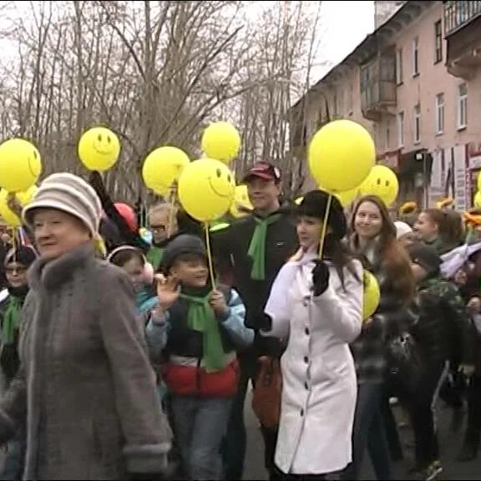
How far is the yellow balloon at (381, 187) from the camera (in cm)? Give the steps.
Opposite edges: (361, 183), (397, 196)
Actual size ≈ 27.9 cm
Size in the image = sqrt((397 - 361)^2 + (196 - 183)^2) = 38 px
Focal length ≈ 890 px
Distance from the camera = focal length * actual size / size in the image = 890 * 27.9 / 38 = 653.4 cm
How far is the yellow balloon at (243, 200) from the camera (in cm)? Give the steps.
Opposite edges: (241, 184), (241, 216)
Actual size ≈ 21.8 cm
Size in the image = 216 - 184 = 32 px
Distance from the camera = focal length * actual size / size in the image = 890 * 21.8 / 32 = 606.3 cm
